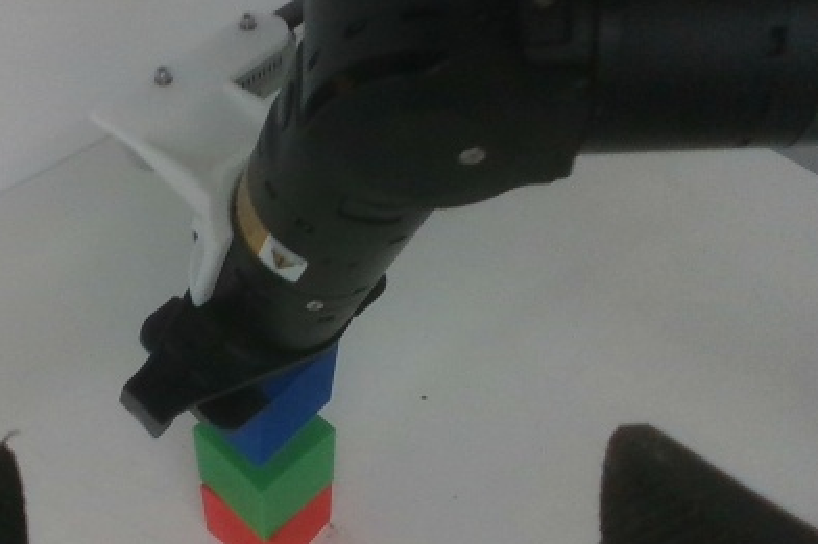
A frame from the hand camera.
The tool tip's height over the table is 39.5 cm.
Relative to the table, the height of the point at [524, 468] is 0.0 cm.
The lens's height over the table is 50.4 cm.
